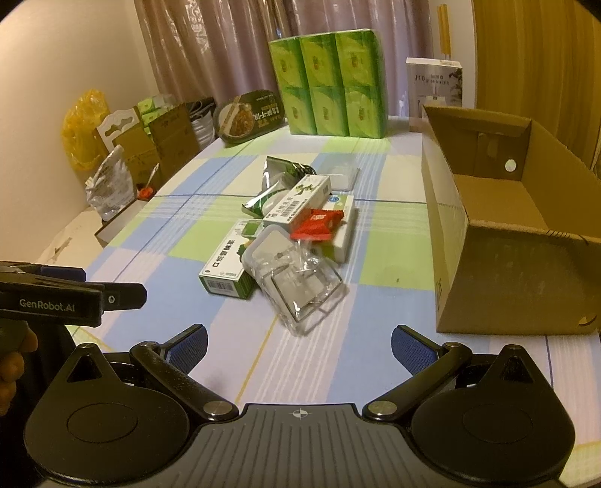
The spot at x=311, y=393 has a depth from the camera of 211 millimetres.
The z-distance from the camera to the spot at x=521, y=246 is 138 millimetres.
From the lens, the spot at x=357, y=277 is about 287 millimetres away.
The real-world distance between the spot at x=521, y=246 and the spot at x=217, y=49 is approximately 1615 millimetres.
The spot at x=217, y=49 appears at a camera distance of 1151 millimetres.
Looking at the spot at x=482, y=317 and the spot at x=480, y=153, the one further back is the spot at x=480, y=153.
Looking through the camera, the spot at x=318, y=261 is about 281 millimetres away.
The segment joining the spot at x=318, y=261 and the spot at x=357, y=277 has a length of 45 millimetres.
